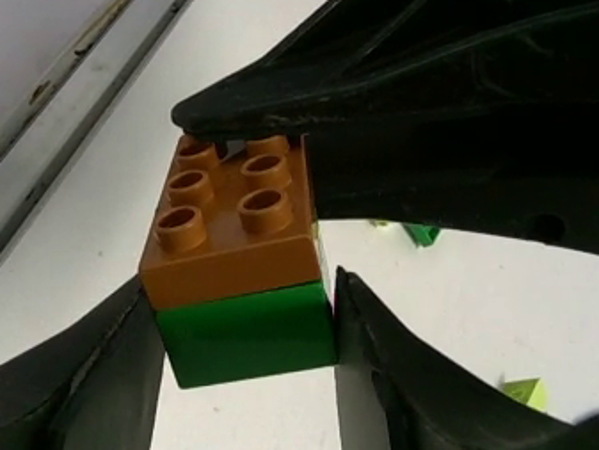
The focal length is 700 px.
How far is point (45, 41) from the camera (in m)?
0.358
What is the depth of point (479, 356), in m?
0.540
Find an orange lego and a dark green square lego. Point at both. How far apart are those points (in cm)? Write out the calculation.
Orange lego: pixel (235, 219), depth: about 13.1 cm
Dark green square lego: pixel (271, 333), depth: about 13.0 cm
Difference in the image plane: about 2.2 cm
Depth difference = 13.1 - 13.0 = 0.1 cm
Straight-line distance = sqrt(difference in the image plane^2 + depth difference^2) = sqrt(2.2^2 + 0.1^2) = 2.2 cm
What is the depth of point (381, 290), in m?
0.486
